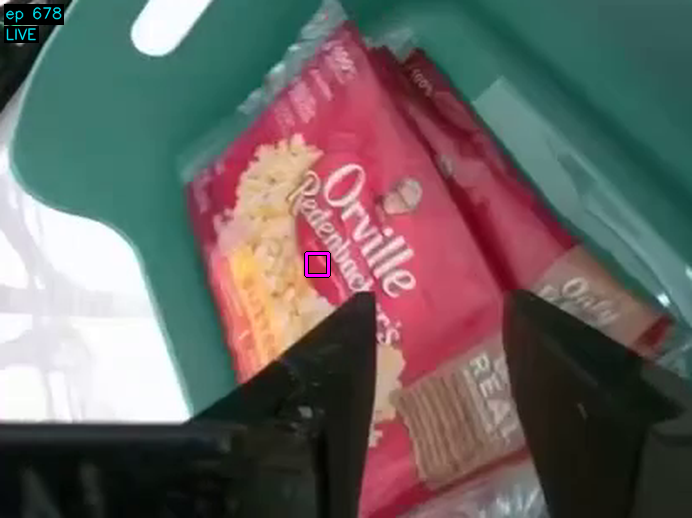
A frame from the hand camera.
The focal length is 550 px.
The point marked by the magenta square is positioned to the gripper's left.
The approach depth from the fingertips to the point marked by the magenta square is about 74 mm.
